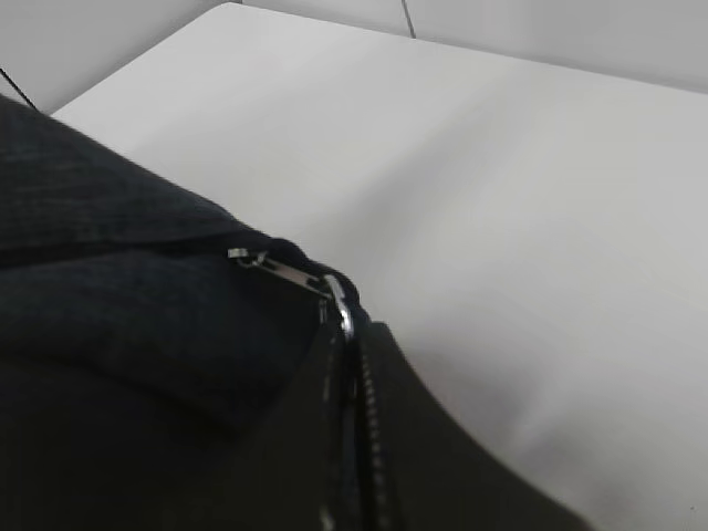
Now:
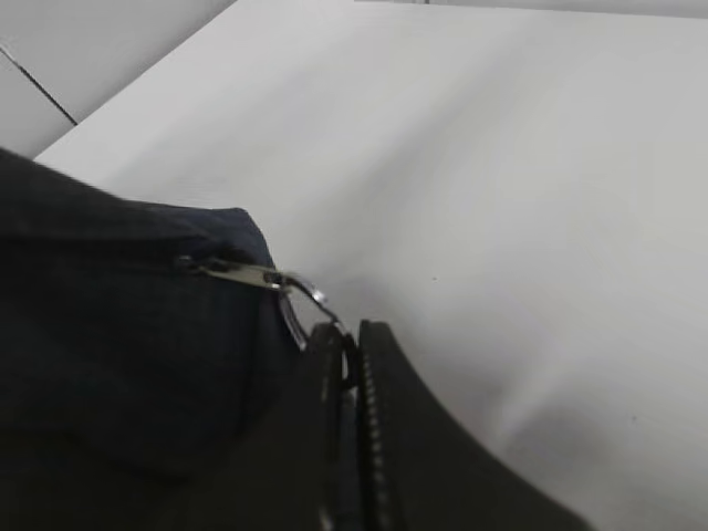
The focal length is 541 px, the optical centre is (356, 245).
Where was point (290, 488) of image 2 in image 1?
on the gripper
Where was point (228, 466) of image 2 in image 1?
on the gripper
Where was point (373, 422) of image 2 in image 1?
on the gripper
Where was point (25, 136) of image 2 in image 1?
out of view
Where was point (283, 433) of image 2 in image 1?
on the gripper
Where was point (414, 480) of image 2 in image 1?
on the gripper
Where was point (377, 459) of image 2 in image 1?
on the gripper
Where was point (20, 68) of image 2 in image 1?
out of view
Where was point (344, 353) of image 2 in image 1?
on the gripper
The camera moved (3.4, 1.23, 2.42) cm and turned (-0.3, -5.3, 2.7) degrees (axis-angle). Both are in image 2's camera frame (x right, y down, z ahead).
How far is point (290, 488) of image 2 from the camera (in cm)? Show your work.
Match in image 1: it moves with the camera, so can't triangulate
Depth ~ 6.3 cm
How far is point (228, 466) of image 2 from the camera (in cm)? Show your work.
Match in image 1: it moves with the camera, so can't triangulate
Depth ~ 6.9 cm
